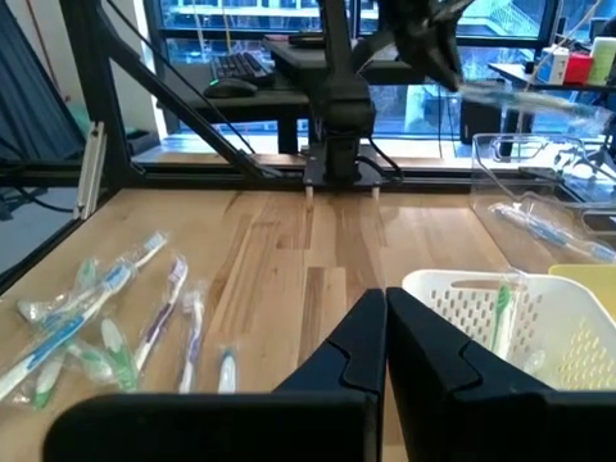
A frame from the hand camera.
Relative to the camera, the point at [60, 407] sits at a depth of 334 mm.
From the point at [587, 69] to the point at [521, 80] it is 316 mm.
Of the two, the point at [566, 313] and the point at [596, 218], the one nearest the camera is the point at [566, 313].
The camera sees the point at [521, 80] at a depth of 2158 mm.
In camera coordinates, the point at [231, 415] has a depth of 35 mm.
